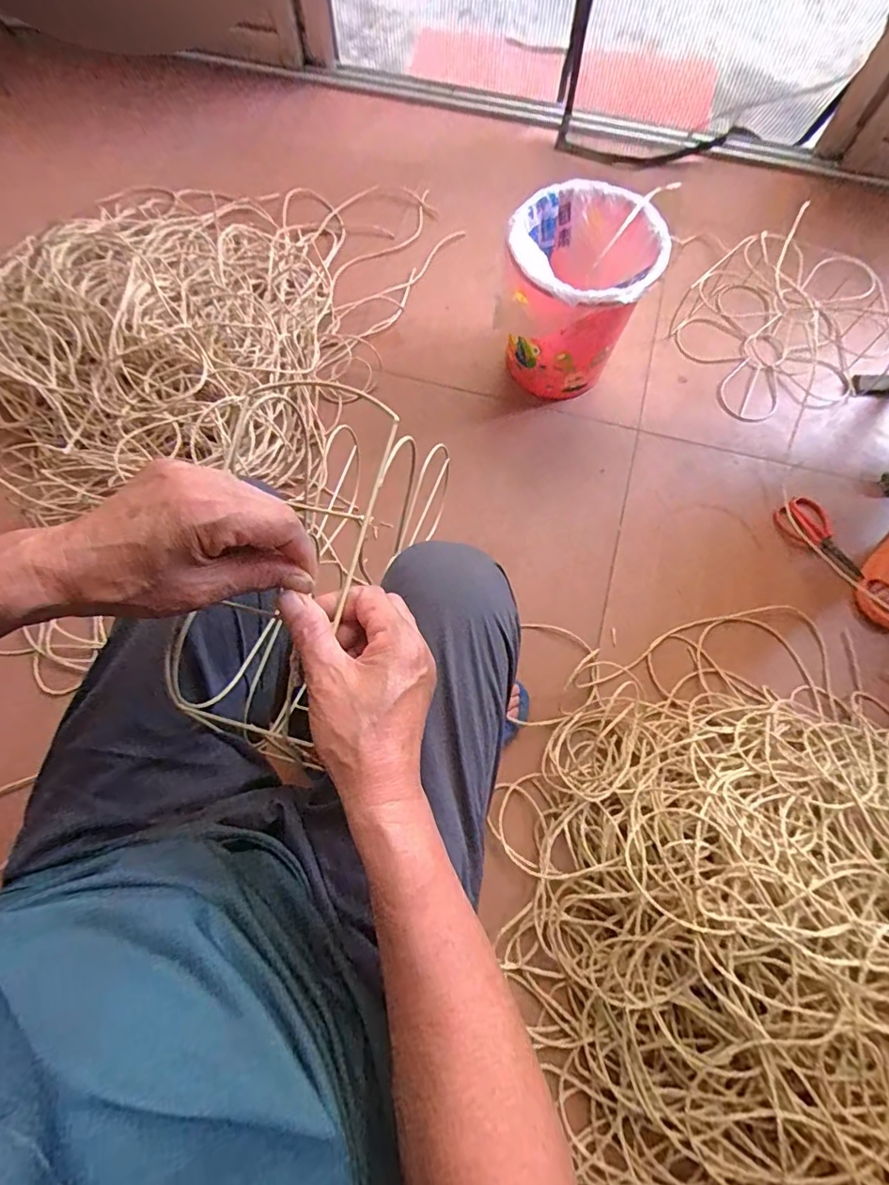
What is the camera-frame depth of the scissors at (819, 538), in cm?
95.6
